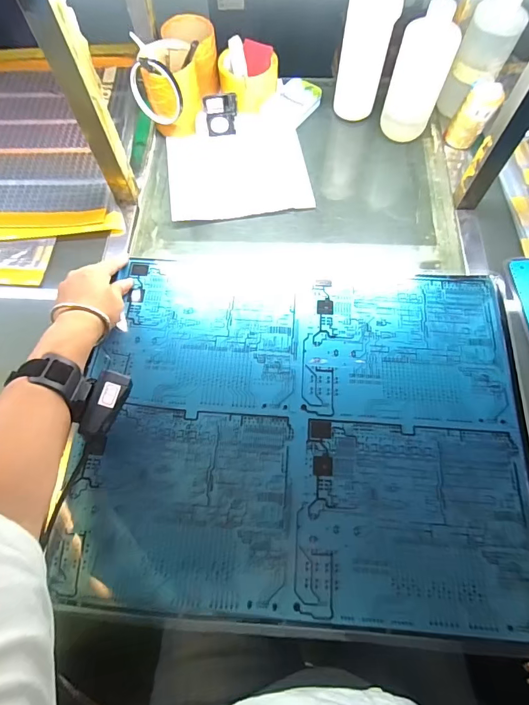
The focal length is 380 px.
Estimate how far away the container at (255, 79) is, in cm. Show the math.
Endpoints: (247, 38), (247, 113)
Physical size ≈ 12.2 cm
Size in the image = 113 - 38 = 75 px
Distance = focal length · physical size / size in the image = 380 · 12.2 / 75 = 61.8 cm
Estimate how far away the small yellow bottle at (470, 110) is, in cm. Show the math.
Endpoints: (497, 81), (451, 148)
Physical size ≈ 12.4 cm
Size in the image = √((497 - 451)² + (148 - 81)²) = 81 px
Distance = focal length · physical size / size in the image = 380 · 12.4 / 81 = 58.2 cm
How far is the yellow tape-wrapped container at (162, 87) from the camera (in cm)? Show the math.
Endpoints: (164, 44), (171, 136)
Physical size ≈ 14.3 cm
Size in the image = √((171 - 164)² + (136 - 44)²) = 92 px
Distance = focal length · physical size / size in the image = 380 · 14.3 / 92 = 59.1 cm
